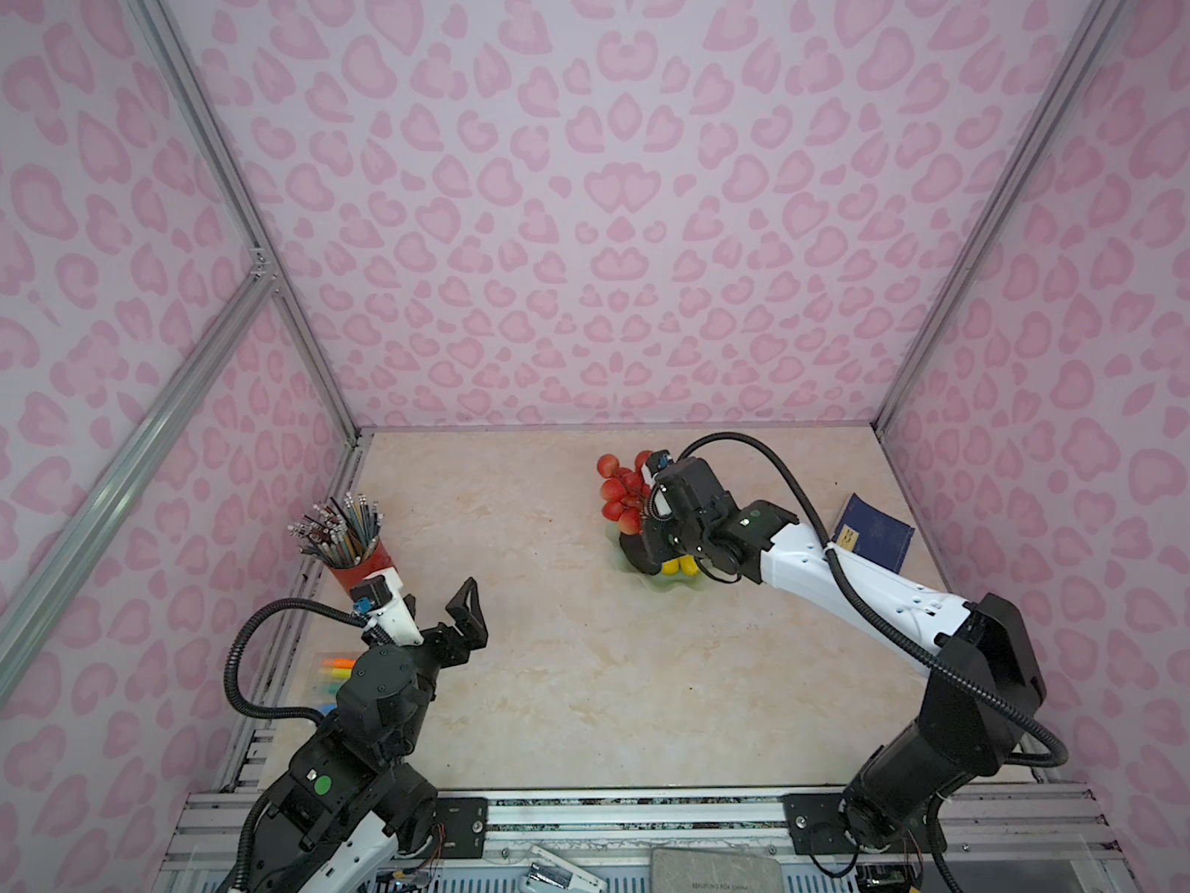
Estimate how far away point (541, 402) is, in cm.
121.8
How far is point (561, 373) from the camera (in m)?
1.16
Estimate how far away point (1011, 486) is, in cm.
91.5
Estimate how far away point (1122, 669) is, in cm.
73.8
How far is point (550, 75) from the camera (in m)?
0.78
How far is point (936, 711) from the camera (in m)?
0.47
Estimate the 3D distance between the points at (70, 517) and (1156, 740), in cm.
130.0
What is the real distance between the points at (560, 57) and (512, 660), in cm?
88.9
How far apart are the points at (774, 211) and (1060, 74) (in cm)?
38.9
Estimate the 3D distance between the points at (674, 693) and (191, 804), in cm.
71.0
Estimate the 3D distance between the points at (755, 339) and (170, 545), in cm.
103.1
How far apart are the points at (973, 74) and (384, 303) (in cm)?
97.9
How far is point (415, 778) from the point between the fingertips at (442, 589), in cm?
22.6
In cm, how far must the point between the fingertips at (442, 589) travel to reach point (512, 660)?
24.2
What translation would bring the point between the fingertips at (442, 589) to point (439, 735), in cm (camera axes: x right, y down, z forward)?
-3.4, 24.3, 11.2
